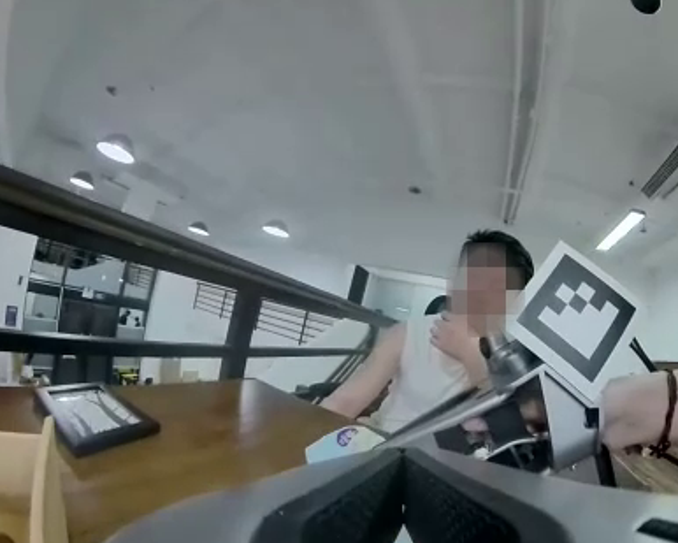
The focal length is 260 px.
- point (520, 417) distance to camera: 11.0 cm.
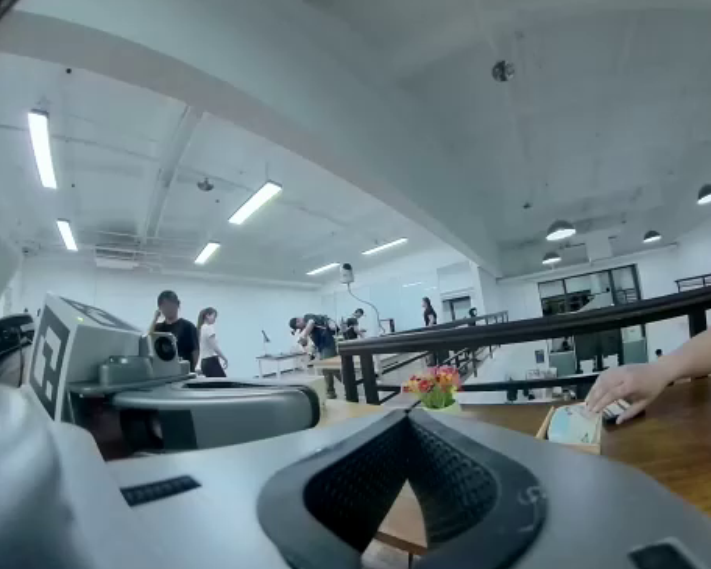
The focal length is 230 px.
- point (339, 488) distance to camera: 6.1 cm.
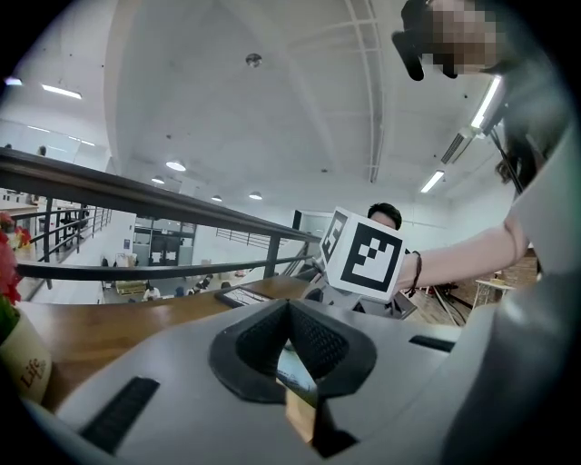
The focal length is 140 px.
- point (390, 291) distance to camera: 10.3 cm.
